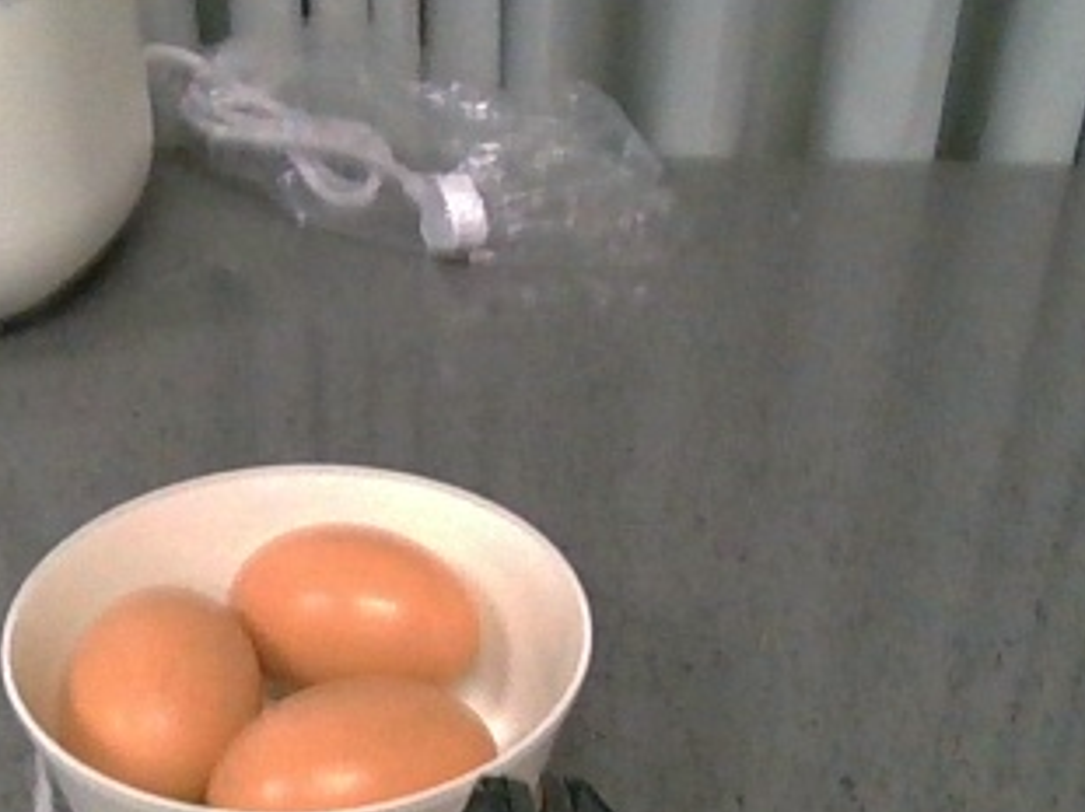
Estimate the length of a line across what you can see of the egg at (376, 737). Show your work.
Actual size ≈ 5.1 cm
Edges: (220, 764), (482, 720)
Size in the image = √((482 − 220)² + (764 − 720)²) = 266 px
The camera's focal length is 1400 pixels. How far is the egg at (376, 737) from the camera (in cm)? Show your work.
Distance = focal length × actual size ÷ size in the image = 1400 × 5.1 ÷ 266 = 26.8 cm
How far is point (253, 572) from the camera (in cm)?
31.6
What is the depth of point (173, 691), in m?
0.277
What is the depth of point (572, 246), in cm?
57.4
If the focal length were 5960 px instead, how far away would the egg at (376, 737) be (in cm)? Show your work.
Distance = focal length × actual size ÷ size in the image = 5960 × 5.1 ÷ 266 = 114.3 cm
